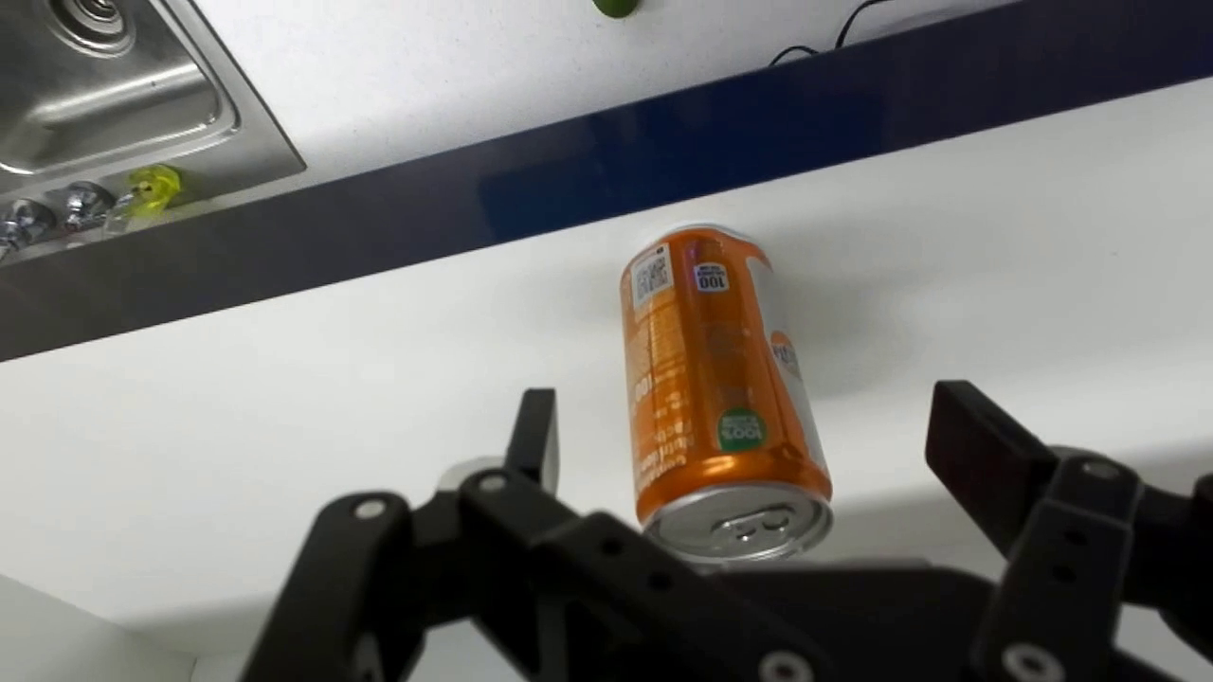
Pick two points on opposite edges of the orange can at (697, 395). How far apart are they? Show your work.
Real size ≈ 5.5 cm
Endpoints: (628, 401), (804, 388)
Size in the image = √((804 − 628)² + (401 − 388)²) = 176 px
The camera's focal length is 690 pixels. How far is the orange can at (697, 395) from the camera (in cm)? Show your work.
Depth = focal length × real size / size in the image = 690 × 5.5 / 176 = 21.6 cm
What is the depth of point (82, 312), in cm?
29.0
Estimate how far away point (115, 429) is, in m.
0.313
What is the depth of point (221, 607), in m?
0.462
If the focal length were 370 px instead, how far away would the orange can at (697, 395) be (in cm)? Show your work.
Depth = focal length × real size / size in the image = 370 × 5.5 / 176 = 11.6 cm
